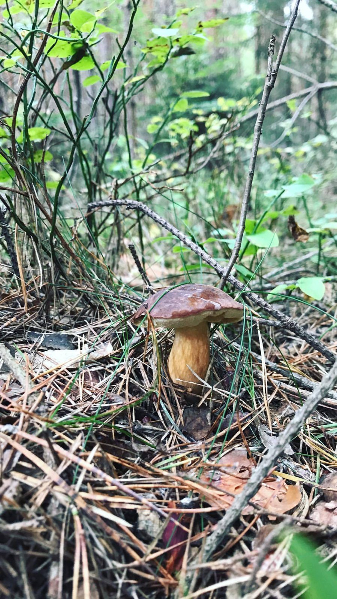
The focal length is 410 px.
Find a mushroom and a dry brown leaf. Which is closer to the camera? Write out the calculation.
Mushroom: pixel (189, 326), depth ≈ 31.9 cm
Dry brown leaf: pixel (240, 477), depth ≈ 26.1 cm
Compare the depths: 26.1 < 31.9
Closer: dry brown leaf
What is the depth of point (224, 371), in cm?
35.0
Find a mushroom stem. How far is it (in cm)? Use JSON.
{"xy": [190, 356], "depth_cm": 32.2}
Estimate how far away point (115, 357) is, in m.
0.330
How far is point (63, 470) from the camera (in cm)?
22.7
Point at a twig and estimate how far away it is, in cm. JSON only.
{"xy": [252, 160], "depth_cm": 32.4}
